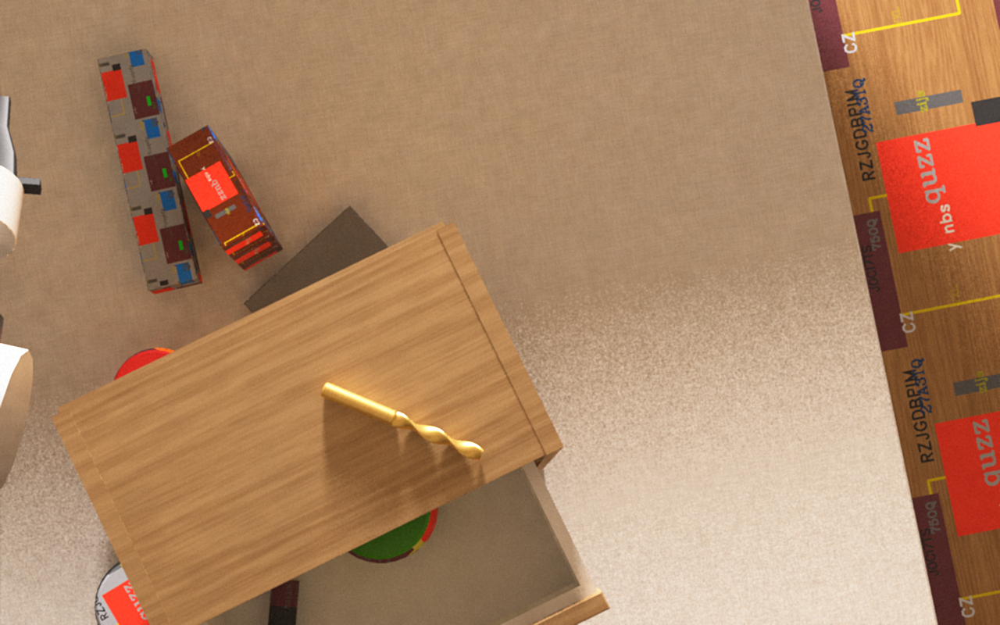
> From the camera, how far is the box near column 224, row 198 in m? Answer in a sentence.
Along the camera's viewing axis, the box near column 224, row 198 is 2.07 meters out.
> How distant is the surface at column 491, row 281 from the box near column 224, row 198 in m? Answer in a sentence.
Going straight from the box near column 224, row 198 to the surface at column 491, row 281 covers 0.29 meters.
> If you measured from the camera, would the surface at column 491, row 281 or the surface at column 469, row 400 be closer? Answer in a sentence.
Weighing the surface at column 491, row 281 against the surface at column 469, row 400 for camera distance, the nearer is the surface at column 469, row 400.
